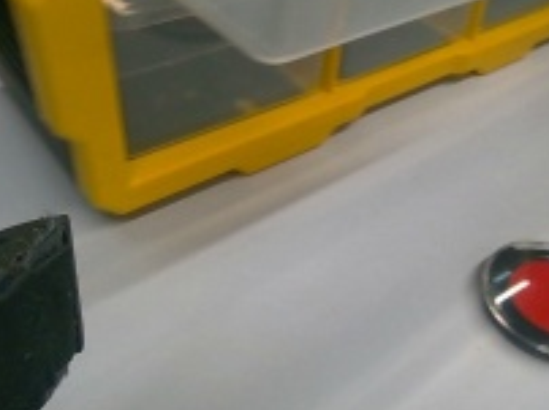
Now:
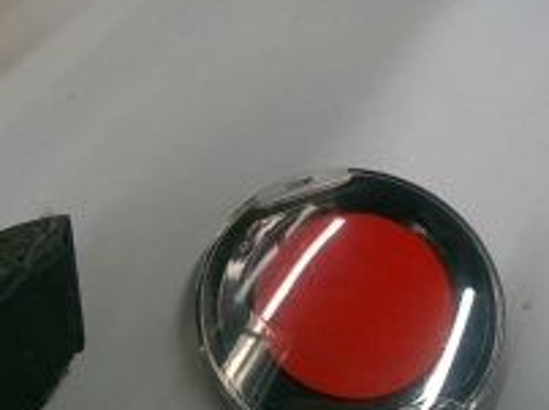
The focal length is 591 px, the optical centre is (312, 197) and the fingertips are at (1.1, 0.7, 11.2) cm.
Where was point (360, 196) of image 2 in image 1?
out of view
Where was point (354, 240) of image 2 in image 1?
out of view
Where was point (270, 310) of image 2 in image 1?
[516, 288]
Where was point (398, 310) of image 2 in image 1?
out of view
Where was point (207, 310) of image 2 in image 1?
[486, 280]
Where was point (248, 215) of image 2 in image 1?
[508, 250]
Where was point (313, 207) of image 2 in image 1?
[542, 256]
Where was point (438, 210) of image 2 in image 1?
out of view
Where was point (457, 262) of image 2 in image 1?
out of view
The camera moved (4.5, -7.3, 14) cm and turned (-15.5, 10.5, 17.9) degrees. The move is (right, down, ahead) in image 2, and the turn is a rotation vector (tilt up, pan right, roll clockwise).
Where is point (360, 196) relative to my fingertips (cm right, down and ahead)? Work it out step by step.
Match in image 1: out of view, so can't triangulate
Depth by eye ≈ 13.2 cm
Right of the camera = (x - centre x) × depth / focal length = (360 - 312) × 13.2 / 591 = 1.1 cm
Down from the camera = (y - centre y) × depth / focal length = (196 - 197) × 13.2 / 591 = 0.0 cm
Offset = (right, down, depth) - fingertips = (1.1, 0.0, 13.2) - (1.1, 0.7, 11.2) = (0.0, -0.7, 2.0) cm
Would the fingertips close on that exact spot? no
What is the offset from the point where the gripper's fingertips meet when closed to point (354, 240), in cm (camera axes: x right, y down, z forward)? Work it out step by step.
Match in image 1: out of view, so can't triangulate
Depth by eye ≈ 12.6 cm
Right of the camera = (x - centre x) × depth / focal length = (354 - 312) × 12.6 / 591 = 0.9 cm
Down from the camera = (y - centre y) × depth / focal length = (240 - 197) × 12.6 / 591 = 0.9 cm
Offset = (right, down, depth) - fingertips = (0.9, 0.9, 12.6) - (1.1, 0.7, 11.2) = (-0.2, 0.2, 1.4) cm
Would the fingertips close on that exact spot? maybe
